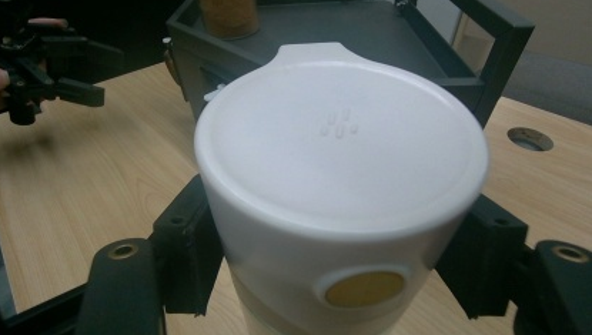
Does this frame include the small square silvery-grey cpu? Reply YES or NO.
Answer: NO
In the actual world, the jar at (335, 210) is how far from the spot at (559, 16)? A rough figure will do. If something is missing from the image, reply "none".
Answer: 1633 millimeters
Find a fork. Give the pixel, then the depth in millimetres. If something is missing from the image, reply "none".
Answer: none
